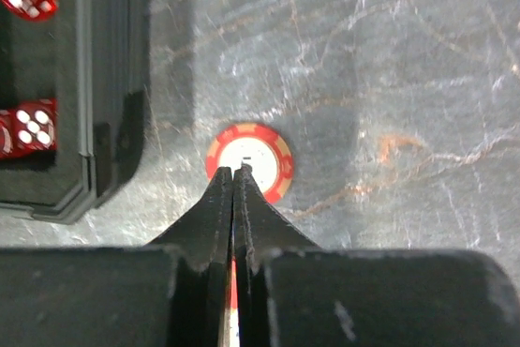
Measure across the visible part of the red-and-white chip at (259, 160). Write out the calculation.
True size ≈ 4.0 cm
Endpoints: (211, 142), (293, 174)
Apparent size = √((293 - 211)² + (174 - 142)²) = 88 px
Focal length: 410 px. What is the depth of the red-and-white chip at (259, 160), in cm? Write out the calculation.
Distance = focal length · true size / apparent size = 410 · 4.0 / 88 = 18.6 cm
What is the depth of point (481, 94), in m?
0.163
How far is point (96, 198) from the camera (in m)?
0.146
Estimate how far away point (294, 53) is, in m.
0.174
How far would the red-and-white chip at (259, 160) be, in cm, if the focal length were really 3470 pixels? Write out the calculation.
Distance = focal length · true size / apparent size = 3470 · 4.0 / 88 = 157.7 cm
